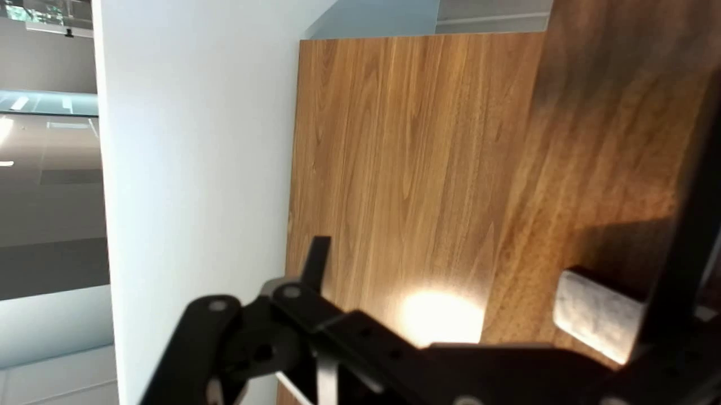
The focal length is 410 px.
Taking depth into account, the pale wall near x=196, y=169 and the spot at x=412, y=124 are 43.3 cm apart.
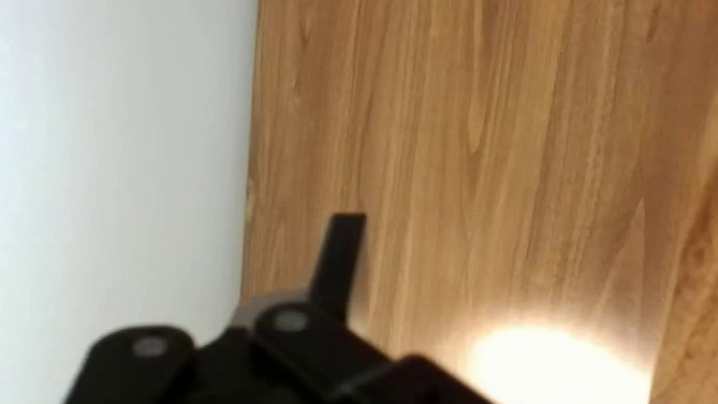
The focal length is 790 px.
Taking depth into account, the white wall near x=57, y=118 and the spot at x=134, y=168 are 8.6 cm apart.
